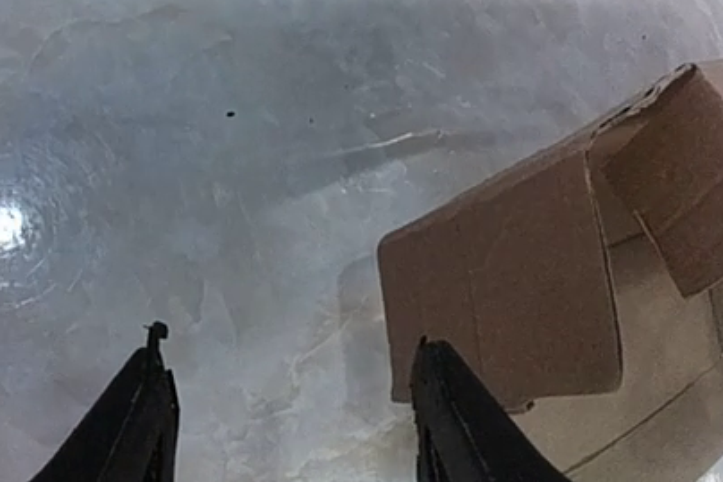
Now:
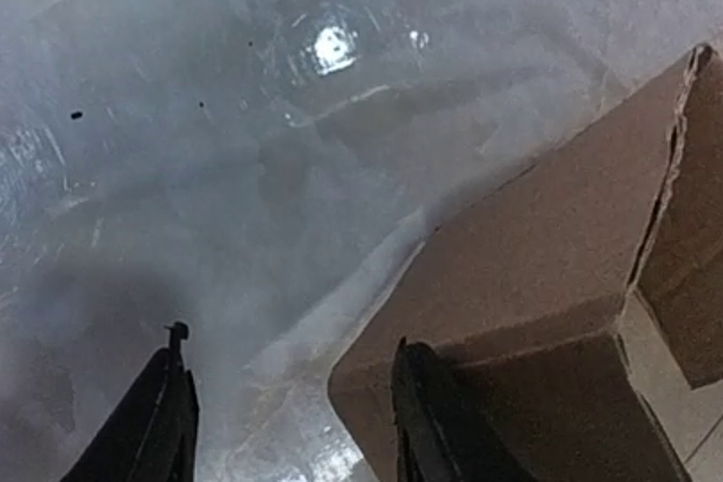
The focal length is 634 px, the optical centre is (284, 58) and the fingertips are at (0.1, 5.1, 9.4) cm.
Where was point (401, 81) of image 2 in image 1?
[445, 128]
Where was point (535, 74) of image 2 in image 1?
[542, 136]
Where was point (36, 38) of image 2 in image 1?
[207, 62]
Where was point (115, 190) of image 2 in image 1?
[249, 167]
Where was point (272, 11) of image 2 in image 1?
[363, 68]
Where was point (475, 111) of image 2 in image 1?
[493, 154]
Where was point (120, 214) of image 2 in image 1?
[251, 182]
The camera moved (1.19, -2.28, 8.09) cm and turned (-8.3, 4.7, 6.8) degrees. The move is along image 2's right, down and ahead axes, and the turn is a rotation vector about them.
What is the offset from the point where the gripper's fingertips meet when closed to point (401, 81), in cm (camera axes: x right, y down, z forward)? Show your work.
Match in image 1: (445, 128)
Lens distortion: small
Corrected for the turn = (445, 128) rotated by (8.3, -4.7, -6.8) degrees = (392, 20)
Shift in y = 20 − 81 = -61 px
Pixels from centre = 20 − 58 = -38 px
Depth = (focal length × move down − pixels from centre × move ahead) / shift = (634 × (-2.28) − (-38) × 8.09) / (-61) = (-1445.52 − (-307.42)) / (-61) = -1138.1 / (-61) = 18.7 cm
Right of the camera = (x − centre x) × depth / focal length = (401 − 284) × 18.7 / 634 = 3.5 cm
Down from the camera = (y − centre y) × depth / focal length = (81 − 58) × 18.7 / 634 = 0.7 cm
From the fingertips = (right, down, depth) − fingertips = (3.5, 0.7, 18.7) − (0.1, 5.1, 9.4) = (3.4, -4.4, 9.3) cm
Between the fingers? no
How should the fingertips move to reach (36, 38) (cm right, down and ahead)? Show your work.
Match in image 1: (207, 62)
Lens distortion: too large to triangulate
Depth by eye ≈ 14.6 cm
Right of the camera ≈ -6.0 cm
Down from the camera ≈ -0.5 cm
From the fingertips = (right, down, depth) − fingertips = (-6.0, -0.5, 14.6) − (0.1, 5.1, 9.4) = (-6.1, -5.6, 5.2) cm
Between the fingers? no
